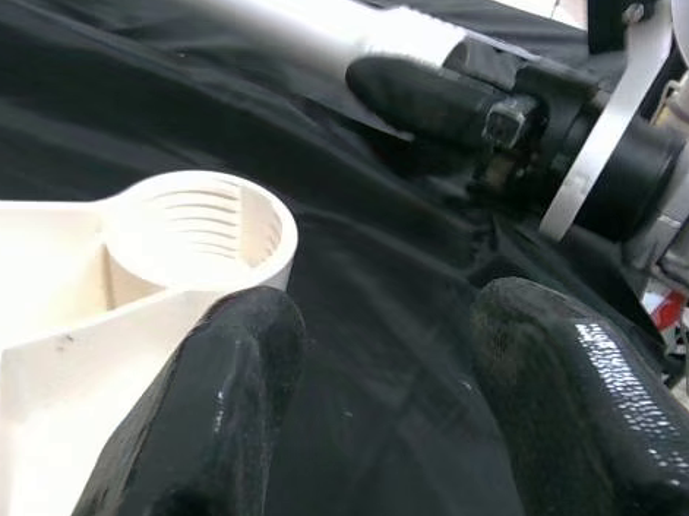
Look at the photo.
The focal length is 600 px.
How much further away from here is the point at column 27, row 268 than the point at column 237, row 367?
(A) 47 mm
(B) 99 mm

B

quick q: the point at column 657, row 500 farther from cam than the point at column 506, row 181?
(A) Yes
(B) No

B

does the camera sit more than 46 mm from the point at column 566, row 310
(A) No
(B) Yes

B

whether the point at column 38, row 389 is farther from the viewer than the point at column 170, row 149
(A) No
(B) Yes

A

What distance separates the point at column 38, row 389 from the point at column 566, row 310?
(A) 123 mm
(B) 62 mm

A

